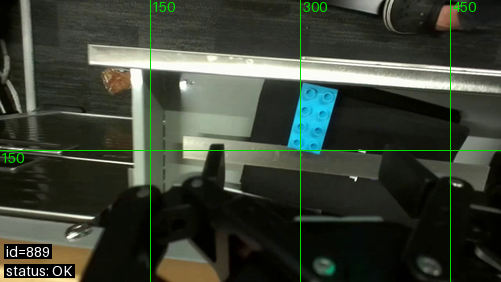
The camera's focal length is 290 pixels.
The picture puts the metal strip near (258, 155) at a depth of 31.6 cm.
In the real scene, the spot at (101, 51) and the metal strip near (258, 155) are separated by 18.5 cm, point to point.
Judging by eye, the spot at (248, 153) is 31.8 cm from the camera.
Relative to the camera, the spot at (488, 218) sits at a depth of 11.1 cm.
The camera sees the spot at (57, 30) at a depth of 121.7 cm.
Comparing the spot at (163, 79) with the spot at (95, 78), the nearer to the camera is the spot at (163, 79).
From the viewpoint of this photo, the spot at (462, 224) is 8.5 cm away.
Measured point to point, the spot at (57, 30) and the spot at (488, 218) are 151.7 cm apart.
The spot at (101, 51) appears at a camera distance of 27.0 cm.
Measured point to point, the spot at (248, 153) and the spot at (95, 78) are 116.3 cm apart.
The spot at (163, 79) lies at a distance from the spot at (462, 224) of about 31.2 cm.
